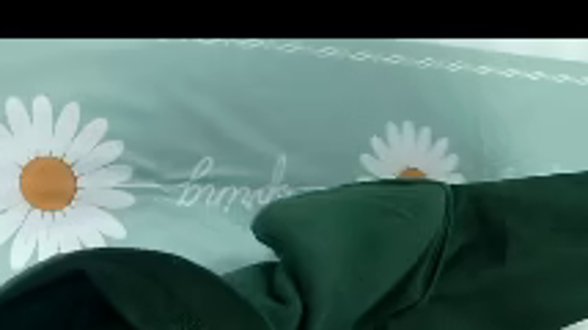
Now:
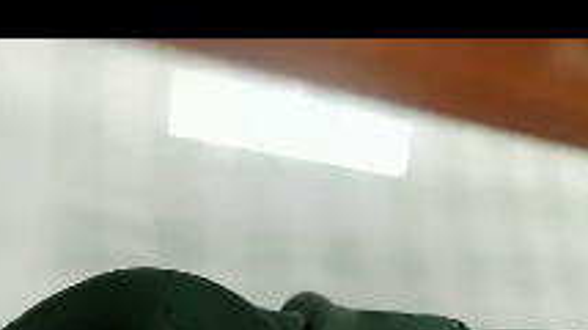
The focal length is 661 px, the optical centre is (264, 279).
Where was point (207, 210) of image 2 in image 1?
out of view
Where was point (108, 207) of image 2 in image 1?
out of view
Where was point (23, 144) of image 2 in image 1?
out of view
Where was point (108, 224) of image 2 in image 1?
out of view
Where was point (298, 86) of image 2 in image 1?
out of view
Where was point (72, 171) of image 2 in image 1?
out of view
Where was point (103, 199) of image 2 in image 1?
out of view
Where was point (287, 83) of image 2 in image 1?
out of view
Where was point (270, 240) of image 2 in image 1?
out of view
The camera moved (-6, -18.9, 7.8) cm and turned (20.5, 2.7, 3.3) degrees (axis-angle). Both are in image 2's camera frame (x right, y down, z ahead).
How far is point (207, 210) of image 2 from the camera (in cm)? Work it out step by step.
Match in image 1: out of view, so can't triangulate
Estimated depth ~ 52.0 cm
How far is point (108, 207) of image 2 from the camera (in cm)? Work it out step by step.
Match in image 1: out of view, so can't triangulate
Estimated depth ~ 48.0 cm
